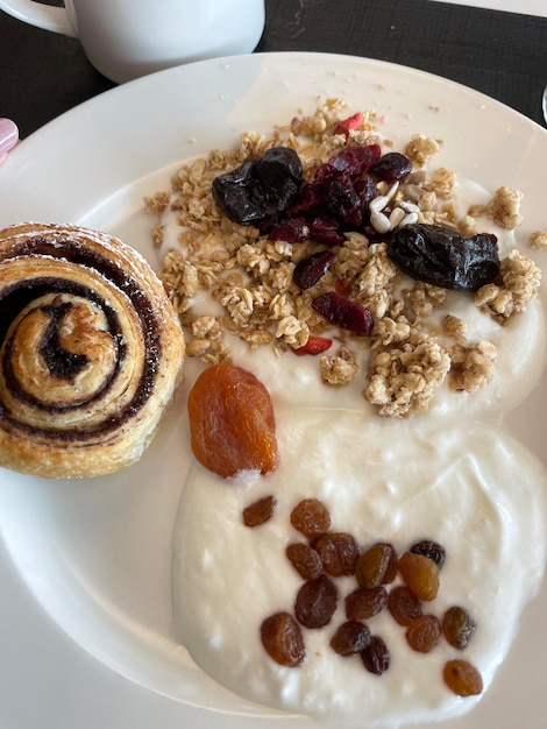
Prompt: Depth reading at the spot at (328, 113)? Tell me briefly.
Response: Depth: 40.2 centimetres.

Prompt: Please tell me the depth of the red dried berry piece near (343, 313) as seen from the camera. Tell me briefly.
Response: Looks like 37.2 centimetres.

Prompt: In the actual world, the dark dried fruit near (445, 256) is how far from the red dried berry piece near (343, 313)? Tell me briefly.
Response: The distance is about 4.1 centimetres.

